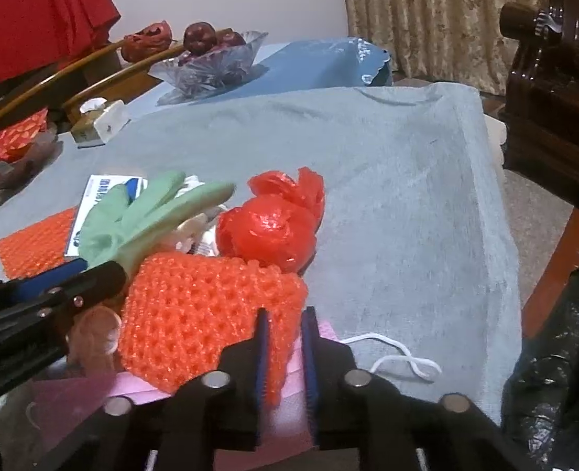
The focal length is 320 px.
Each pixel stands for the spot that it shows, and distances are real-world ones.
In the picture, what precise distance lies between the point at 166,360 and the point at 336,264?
11.8 cm

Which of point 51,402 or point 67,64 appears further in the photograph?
point 67,64

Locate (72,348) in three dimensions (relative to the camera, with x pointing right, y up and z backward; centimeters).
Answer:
(-11.8, -6.2, -13.9)

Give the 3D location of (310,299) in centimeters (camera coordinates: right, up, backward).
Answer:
(1.2, -3.8, -18.8)

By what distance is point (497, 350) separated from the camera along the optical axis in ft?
0.387

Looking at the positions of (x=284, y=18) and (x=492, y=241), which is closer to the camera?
(x=492, y=241)

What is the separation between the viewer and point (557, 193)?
880 millimetres

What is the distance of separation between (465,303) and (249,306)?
0.357 feet

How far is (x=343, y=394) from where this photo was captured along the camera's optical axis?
0.246ft

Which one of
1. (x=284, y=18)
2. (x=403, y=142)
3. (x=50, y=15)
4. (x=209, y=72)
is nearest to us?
(x=403, y=142)

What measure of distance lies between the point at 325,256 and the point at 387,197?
0.072 m

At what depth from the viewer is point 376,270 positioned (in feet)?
0.630

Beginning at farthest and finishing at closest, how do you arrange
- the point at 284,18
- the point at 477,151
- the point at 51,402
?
the point at 284,18 → the point at 477,151 → the point at 51,402

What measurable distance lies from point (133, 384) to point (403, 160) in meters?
0.262

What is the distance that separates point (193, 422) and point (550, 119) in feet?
3.994

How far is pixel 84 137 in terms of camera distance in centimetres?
54.4

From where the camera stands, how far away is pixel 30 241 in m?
0.215

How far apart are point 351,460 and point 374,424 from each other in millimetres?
78

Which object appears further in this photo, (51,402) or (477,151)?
(477,151)

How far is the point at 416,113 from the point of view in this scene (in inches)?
12.10

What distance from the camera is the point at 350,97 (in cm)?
36.7

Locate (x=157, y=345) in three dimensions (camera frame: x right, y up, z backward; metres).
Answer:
(-0.061, -0.051, -0.135)

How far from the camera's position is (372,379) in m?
0.077
